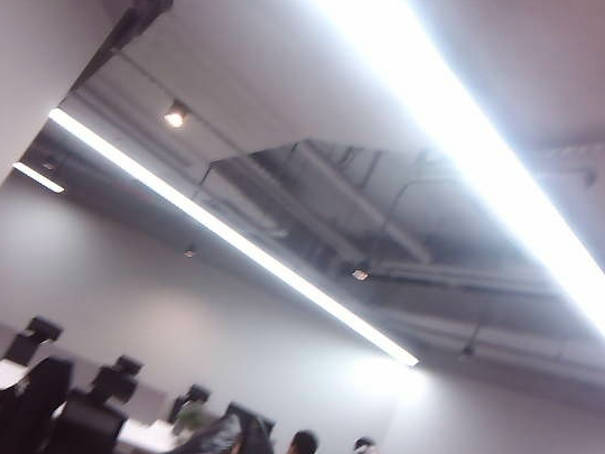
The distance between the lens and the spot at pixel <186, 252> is 249 inches.
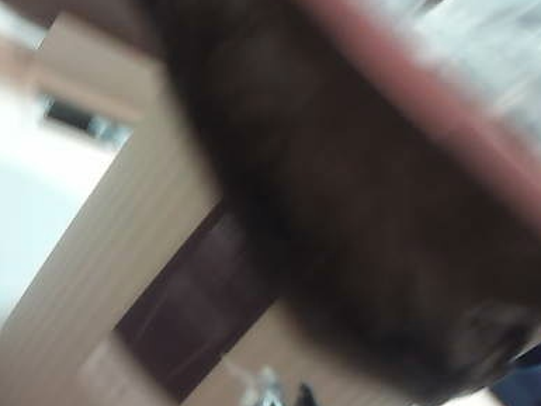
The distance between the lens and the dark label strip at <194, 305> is 11 inches.
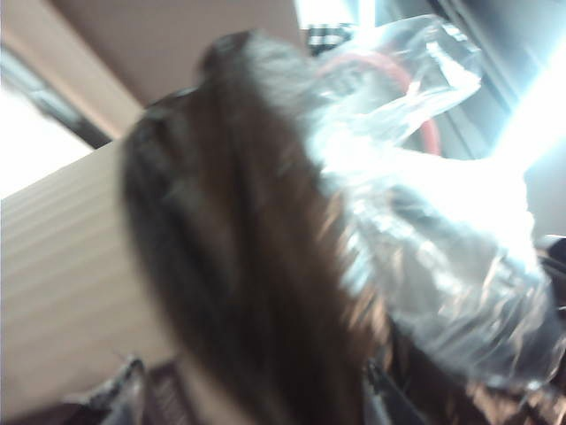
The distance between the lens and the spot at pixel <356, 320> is 5 inches.
